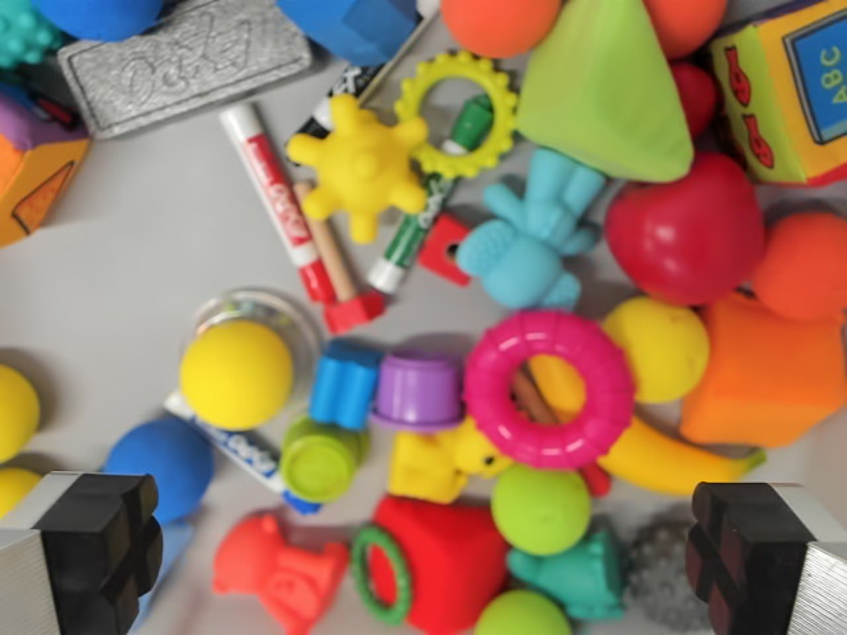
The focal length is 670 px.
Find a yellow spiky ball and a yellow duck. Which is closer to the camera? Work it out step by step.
Yellow spiky ball: at (357, 162), depth ≈ 32.8 cm
Yellow duck: at (444, 461), depth ≈ 41.3 cm
Depths: 32.8 < 41.3
Closer to the camera: yellow spiky ball
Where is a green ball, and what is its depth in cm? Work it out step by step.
Position in the image: (540, 509)
Endpoints: (491, 505), (589, 517)
Apparent span = sqrt((589 - 491)^2 + (517 - 505)^2) = 99 px
Physical span ≈ 5.9 cm
Distance = focal length * physical span / apparent span = 670 * 5.9 / 99 = 39.9 cm
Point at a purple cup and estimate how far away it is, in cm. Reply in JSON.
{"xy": [420, 389], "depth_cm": 38.3}
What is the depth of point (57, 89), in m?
0.380
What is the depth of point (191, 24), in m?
0.349
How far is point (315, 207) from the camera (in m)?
0.344
